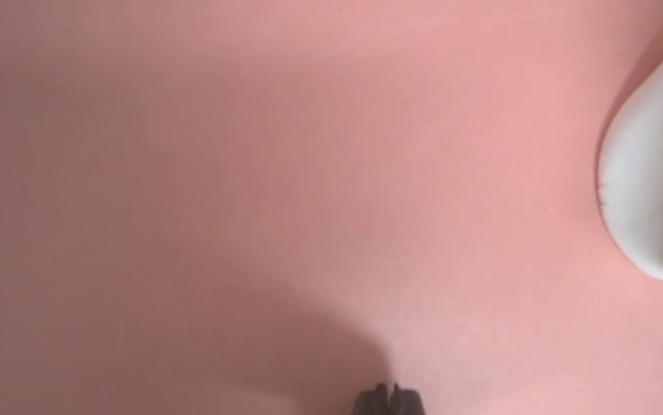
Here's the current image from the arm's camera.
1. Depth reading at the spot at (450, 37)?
3.5 inches.
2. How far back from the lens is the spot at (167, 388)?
3.5 inches.
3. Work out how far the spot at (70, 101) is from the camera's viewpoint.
3.0 inches.
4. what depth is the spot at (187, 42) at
3.1 inches.
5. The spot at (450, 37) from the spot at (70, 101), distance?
2.9 inches.
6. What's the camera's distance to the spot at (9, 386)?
3.2 inches.
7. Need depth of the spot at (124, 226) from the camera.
3.2 inches.
